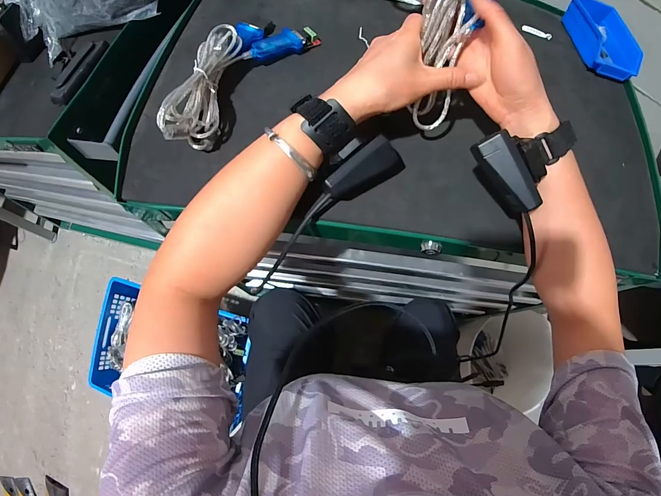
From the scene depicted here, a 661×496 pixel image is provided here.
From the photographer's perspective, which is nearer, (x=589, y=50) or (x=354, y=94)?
(x=354, y=94)

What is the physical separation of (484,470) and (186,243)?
29.1 cm

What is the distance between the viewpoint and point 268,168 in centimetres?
27.8

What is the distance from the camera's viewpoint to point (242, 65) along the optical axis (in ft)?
1.222

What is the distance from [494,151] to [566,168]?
0.075m

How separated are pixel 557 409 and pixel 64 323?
1.539 meters

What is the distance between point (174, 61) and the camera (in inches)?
15.17

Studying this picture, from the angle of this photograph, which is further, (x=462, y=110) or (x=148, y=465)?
(x=462, y=110)

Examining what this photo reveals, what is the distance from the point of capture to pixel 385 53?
27.2cm

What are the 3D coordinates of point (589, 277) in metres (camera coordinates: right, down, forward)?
(0.235, 0.022, 0.268)

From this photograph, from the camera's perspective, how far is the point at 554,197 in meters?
0.271

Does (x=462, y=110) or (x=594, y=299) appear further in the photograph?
(x=462, y=110)

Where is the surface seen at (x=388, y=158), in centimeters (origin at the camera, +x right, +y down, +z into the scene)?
(5.1, -8.1, 31.6)

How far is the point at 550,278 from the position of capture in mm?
296

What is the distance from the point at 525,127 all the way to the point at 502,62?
6.0 centimetres

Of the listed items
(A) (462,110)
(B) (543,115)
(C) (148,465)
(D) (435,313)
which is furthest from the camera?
(D) (435,313)

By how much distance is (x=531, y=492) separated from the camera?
0.184 meters

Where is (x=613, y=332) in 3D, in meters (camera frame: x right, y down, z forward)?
(0.266, 0.074, 0.257)

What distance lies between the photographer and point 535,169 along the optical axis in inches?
10.08

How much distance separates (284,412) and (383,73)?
0.289m

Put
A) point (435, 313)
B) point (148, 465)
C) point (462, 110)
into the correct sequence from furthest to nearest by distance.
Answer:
point (435, 313) > point (462, 110) > point (148, 465)

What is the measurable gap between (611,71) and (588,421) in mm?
514

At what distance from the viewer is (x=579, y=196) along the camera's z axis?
263mm
